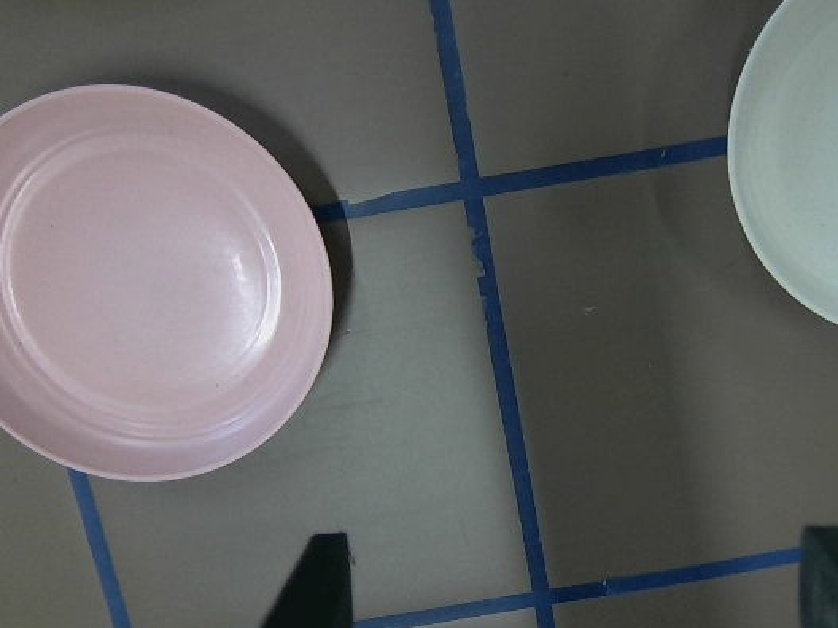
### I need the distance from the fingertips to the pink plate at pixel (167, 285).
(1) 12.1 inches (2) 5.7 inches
1

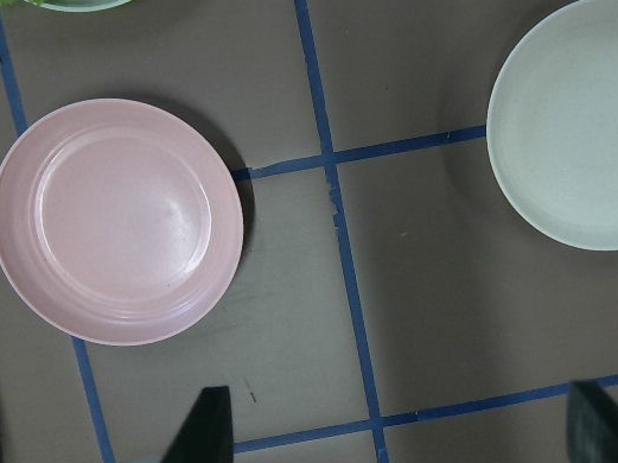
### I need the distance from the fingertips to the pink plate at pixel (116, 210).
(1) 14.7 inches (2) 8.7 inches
1

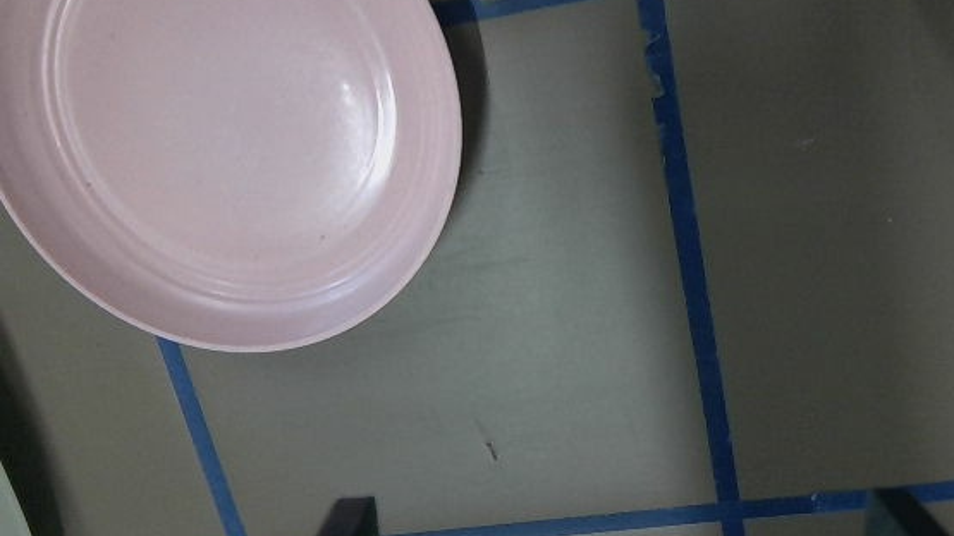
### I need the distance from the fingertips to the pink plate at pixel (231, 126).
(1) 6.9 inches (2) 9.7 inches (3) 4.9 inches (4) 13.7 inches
2

